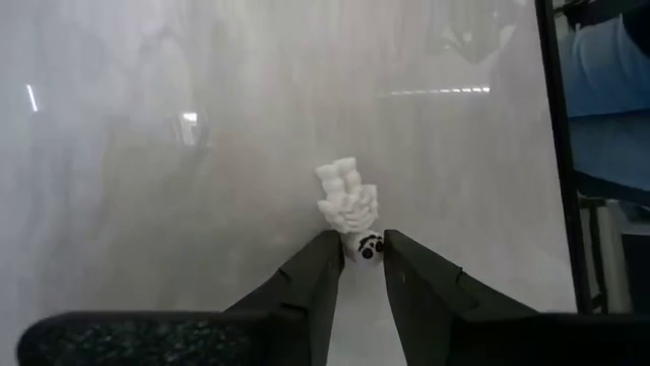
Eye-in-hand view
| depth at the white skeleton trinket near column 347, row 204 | 5 inches. |
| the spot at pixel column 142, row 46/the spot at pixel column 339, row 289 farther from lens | The spot at pixel column 339, row 289. |
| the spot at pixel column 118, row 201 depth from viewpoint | 4 inches. |
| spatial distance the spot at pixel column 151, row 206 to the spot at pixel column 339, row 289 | 3 inches. |
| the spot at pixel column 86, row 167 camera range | 3 inches. |
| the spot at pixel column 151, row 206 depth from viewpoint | 4 inches. |
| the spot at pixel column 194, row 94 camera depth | 4 inches. |
